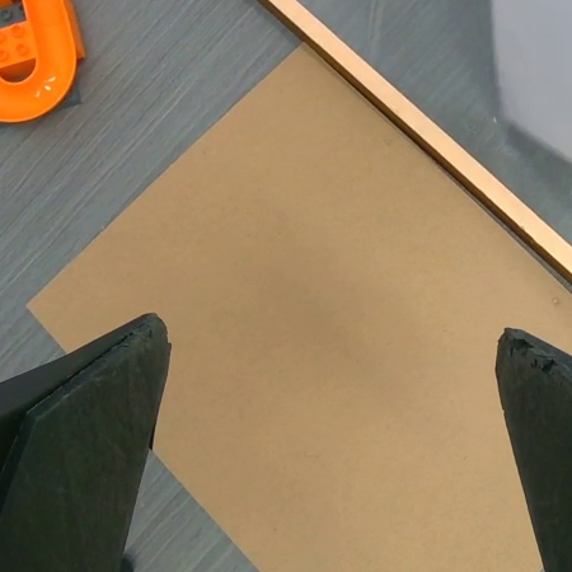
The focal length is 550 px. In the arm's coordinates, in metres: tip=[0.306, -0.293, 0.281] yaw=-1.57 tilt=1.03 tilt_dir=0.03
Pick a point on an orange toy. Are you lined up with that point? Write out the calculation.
Orange toy: at (15, 73)
Where the gripper would land, going straight down: (356, 349)
Error right in the image ≈ -0.267 m
Error up in the image ≈ 0.216 m
Image right, in the arm's axes = (cos(yaw), sin(yaw)) = (cos(-1.57), sin(-1.57)) = (0.001, -1.000)
Image up, in the arm's axes = (-sin(yaw), cos(yaw)) = (1.000, 0.001)
Move = error right · image right + error up · image up = -0.267 · (0.001, -1.000) + 0.216 · (1.000, 0.001) = (0.216, 0.267) m
Goal = tip + move = (0.306, -0.293) + (0.216, 0.267) = (0.522, -0.026) m
Length of the move = √(0.216² + 0.267²) = 0.343 m
Lined up (within 0.02 m)? 0.343 ≥ 0.02, so no
